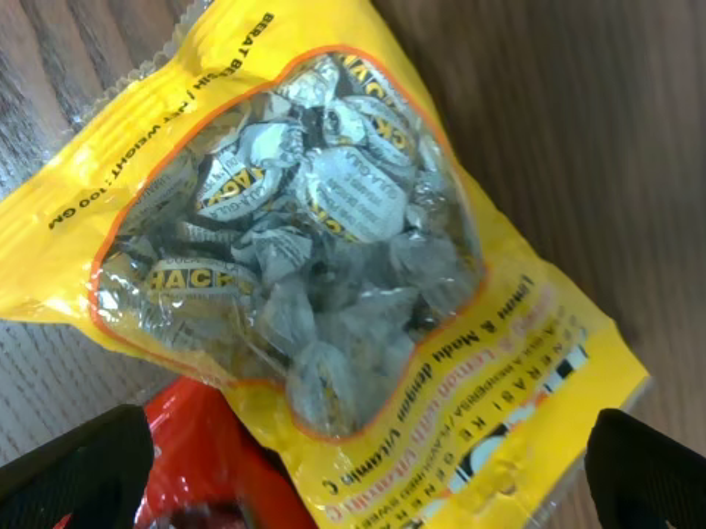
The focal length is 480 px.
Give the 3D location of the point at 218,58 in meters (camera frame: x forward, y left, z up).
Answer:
(0.100, 0.028, 0.043)

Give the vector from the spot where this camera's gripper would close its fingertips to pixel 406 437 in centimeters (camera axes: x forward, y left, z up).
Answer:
(2.3, -1.2, -0.9)

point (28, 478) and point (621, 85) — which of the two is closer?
point (28, 478)

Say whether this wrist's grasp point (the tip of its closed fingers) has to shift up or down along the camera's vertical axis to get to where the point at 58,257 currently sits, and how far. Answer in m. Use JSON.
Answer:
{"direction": "up", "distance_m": 0.035}

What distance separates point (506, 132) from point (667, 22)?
0.210 ft

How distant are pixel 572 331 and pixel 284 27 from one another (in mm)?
107

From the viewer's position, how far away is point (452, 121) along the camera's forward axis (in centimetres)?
13.9

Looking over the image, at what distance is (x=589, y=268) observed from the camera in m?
0.161

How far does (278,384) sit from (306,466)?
0.021 metres

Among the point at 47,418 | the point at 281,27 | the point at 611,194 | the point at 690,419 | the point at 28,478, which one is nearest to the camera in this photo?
the point at 28,478

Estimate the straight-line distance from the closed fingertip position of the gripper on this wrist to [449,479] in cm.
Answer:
4.2

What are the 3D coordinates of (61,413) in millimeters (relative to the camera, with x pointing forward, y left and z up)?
(134, 81, -42)

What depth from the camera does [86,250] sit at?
0.097 meters

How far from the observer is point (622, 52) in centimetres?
14.6

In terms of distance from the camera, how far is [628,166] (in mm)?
155

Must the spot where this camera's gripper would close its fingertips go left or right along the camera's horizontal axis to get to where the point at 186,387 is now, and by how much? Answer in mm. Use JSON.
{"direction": "left", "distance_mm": 45}

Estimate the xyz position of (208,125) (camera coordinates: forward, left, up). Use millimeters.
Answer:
(100, 30, 29)

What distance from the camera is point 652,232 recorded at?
16.3cm

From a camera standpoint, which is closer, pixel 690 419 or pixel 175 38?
pixel 175 38

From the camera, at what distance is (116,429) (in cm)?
8.6

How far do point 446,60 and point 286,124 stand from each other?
0.058 meters

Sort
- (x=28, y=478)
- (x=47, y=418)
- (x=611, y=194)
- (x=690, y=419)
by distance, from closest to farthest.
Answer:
(x=28, y=478) < (x=47, y=418) < (x=611, y=194) < (x=690, y=419)

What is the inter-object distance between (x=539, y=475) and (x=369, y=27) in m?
0.127

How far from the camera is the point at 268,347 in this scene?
112 mm

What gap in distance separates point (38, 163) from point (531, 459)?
15.1 centimetres

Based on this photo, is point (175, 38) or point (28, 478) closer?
point (28, 478)

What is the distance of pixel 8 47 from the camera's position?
0.113 meters
